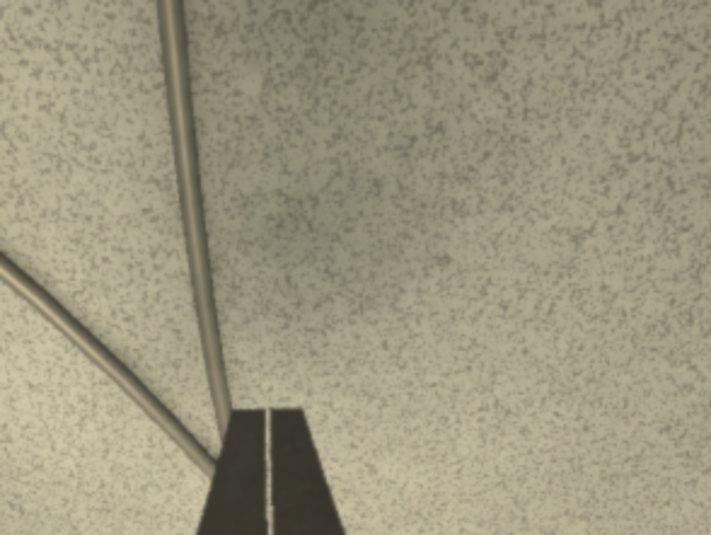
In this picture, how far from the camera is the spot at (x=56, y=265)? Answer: 140 mm
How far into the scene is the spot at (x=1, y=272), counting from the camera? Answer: 132 mm
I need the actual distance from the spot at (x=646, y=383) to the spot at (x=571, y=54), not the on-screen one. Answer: 105 mm
